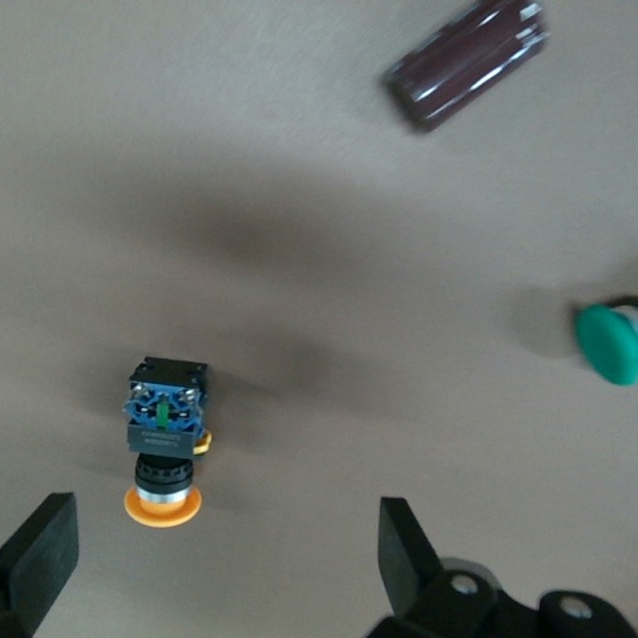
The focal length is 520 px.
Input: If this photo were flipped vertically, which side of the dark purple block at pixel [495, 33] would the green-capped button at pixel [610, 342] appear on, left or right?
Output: right
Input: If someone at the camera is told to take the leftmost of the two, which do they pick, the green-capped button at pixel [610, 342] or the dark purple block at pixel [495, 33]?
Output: the dark purple block
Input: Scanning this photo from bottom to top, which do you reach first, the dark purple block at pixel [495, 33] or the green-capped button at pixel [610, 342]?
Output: the green-capped button
